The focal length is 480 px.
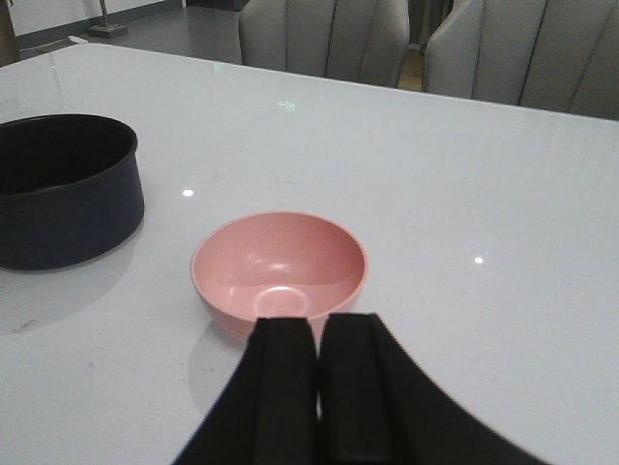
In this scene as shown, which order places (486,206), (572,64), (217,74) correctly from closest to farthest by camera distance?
1. (486,206)
2. (217,74)
3. (572,64)

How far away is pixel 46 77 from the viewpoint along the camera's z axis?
0.874 meters

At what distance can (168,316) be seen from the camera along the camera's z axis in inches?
15.55

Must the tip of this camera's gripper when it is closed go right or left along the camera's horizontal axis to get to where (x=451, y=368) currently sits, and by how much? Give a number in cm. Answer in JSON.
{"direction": "right", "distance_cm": 10.5}

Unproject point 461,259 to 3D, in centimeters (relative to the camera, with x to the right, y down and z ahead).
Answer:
(15.1, 3.7, 46.5)

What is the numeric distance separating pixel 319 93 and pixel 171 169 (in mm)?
348

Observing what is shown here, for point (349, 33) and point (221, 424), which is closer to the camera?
point (221, 424)

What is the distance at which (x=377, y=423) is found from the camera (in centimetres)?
7.4

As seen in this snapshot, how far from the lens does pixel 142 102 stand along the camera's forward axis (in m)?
0.785

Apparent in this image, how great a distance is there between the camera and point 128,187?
0.461m

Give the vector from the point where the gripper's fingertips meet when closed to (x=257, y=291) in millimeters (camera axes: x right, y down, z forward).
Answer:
(-45, 28, 289)

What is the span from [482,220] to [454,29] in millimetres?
758

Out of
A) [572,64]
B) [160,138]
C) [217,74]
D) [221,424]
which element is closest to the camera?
[221,424]

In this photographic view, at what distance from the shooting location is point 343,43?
1.314 meters

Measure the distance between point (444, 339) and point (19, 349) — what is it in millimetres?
328

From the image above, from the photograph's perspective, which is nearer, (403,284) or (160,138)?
(403,284)

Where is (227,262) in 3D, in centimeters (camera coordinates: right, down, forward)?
(-6.6, 3.4, 39.9)

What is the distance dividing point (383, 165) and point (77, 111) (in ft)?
1.583

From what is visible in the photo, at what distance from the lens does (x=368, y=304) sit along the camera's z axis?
1.345ft

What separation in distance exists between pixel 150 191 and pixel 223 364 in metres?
0.272

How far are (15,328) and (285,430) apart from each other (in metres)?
0.387

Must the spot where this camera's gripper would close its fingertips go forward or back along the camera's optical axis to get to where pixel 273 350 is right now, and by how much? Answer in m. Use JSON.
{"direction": "back", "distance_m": 0.020}

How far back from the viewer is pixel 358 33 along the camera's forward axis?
4.189 ft

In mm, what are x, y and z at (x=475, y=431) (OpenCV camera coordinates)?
(25, 31, 72)

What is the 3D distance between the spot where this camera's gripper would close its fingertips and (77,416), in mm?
273

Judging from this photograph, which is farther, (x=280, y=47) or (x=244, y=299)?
(x=280, y=47)

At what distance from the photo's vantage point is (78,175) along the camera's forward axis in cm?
54.7
